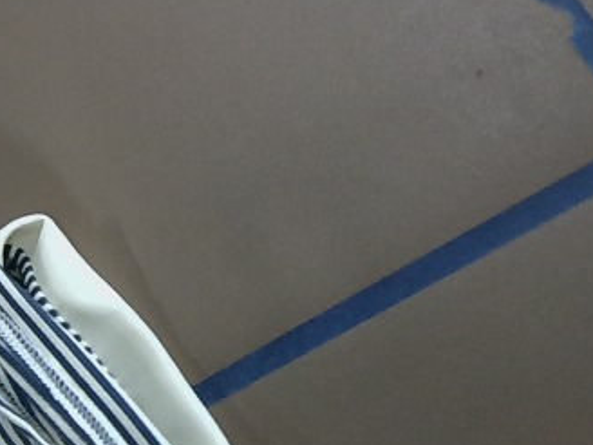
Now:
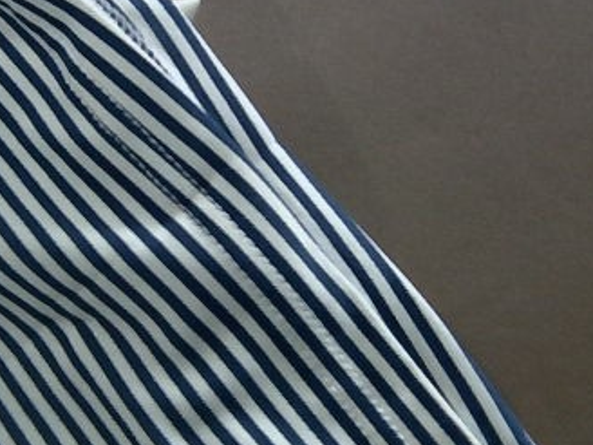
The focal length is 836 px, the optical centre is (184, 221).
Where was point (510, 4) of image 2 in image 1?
out of view
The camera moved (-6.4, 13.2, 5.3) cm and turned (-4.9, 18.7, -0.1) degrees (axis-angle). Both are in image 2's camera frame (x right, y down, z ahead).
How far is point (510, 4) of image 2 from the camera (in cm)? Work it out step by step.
In image 1: out of view, so can't triangulate
Depth ≈ 21.9 cm
